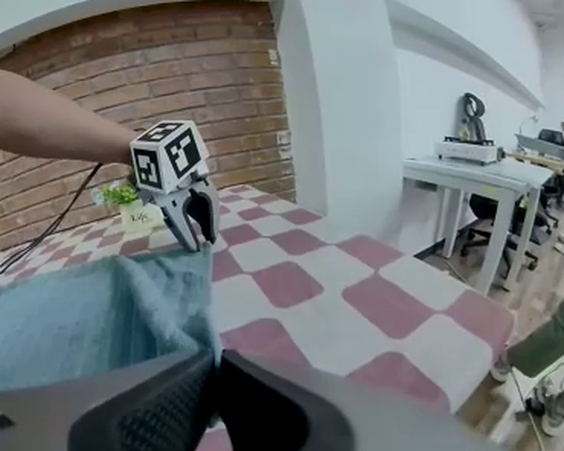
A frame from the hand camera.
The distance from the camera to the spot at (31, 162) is 18 inches.
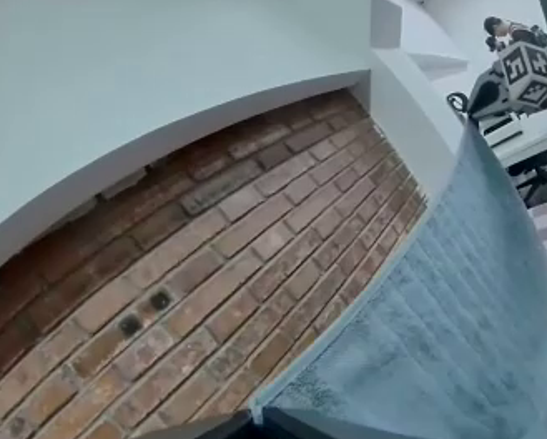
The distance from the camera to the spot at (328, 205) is 29 inches.
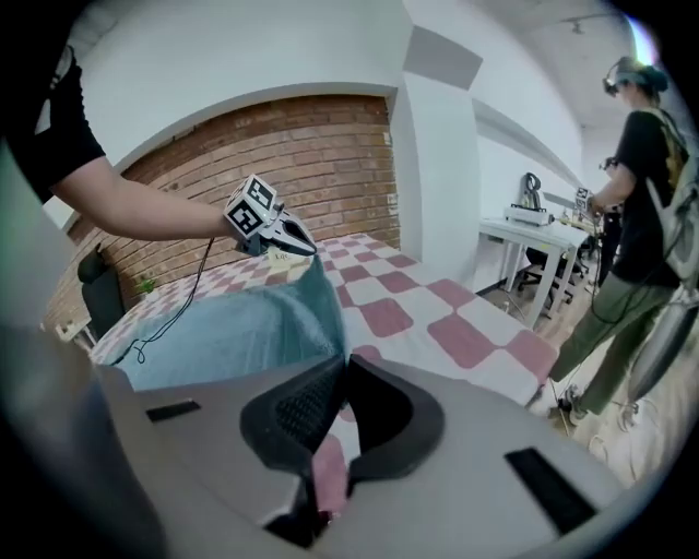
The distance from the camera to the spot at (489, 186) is 35 inches.
